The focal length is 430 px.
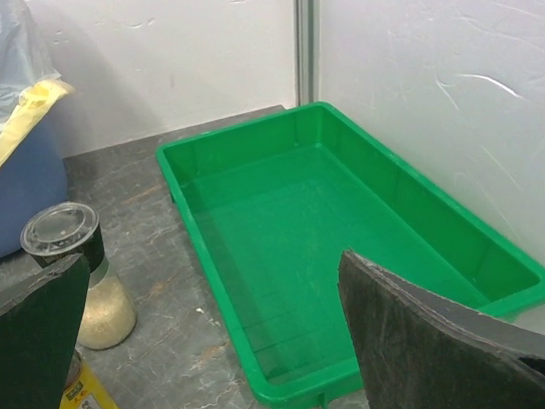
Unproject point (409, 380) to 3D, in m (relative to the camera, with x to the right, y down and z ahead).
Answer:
(0.030, 0.039, 0.100)

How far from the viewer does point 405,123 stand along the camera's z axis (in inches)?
20.57

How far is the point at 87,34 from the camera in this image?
1.921ft

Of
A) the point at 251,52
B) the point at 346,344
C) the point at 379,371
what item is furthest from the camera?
the point at 251,52

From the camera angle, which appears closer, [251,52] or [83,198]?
[83,198]

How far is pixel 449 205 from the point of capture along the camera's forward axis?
0.43 metres

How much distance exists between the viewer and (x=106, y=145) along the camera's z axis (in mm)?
684

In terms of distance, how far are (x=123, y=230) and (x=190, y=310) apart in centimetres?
16.1

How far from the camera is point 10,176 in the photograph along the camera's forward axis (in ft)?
1.39

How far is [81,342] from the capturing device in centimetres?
37.8

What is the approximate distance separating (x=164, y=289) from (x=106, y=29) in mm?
390

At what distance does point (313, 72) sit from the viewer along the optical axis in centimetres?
71.5

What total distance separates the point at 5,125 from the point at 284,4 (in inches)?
17.96

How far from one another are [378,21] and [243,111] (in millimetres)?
286

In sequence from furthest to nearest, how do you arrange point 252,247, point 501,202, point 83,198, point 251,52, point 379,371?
point 251,52, point 83,198, point 252,247, point 501,202, point 379,371

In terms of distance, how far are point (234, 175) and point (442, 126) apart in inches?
10.14

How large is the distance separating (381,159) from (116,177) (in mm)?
362

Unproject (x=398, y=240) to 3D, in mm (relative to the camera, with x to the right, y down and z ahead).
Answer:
(131, 38, 479)

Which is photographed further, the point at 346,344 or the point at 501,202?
the point at 501,202

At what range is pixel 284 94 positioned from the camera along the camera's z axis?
75.7cm

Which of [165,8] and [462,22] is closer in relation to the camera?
[462,22]

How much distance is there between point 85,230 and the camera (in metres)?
0.32

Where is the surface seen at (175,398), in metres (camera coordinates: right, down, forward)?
(-0.080, 0.161, 0.349)
